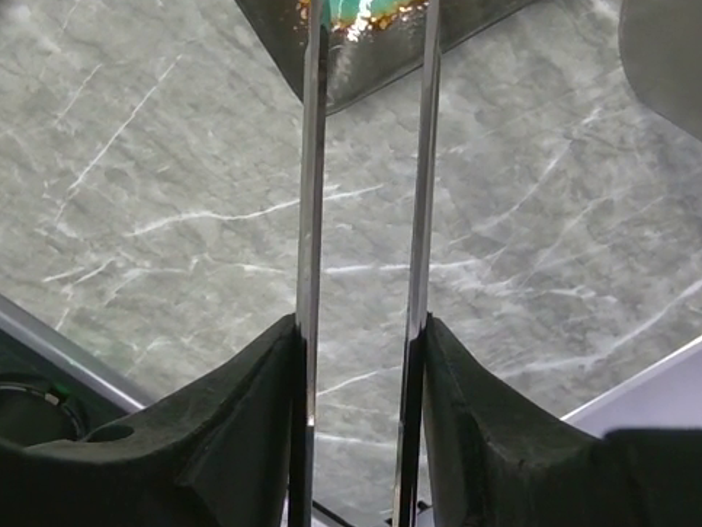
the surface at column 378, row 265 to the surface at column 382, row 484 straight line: 182 mm.
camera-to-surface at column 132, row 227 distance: 295 mm.
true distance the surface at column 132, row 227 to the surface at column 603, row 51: 242 mm.
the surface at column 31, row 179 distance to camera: 280 mm.
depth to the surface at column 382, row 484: 406 mm.
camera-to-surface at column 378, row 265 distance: 310 mm.
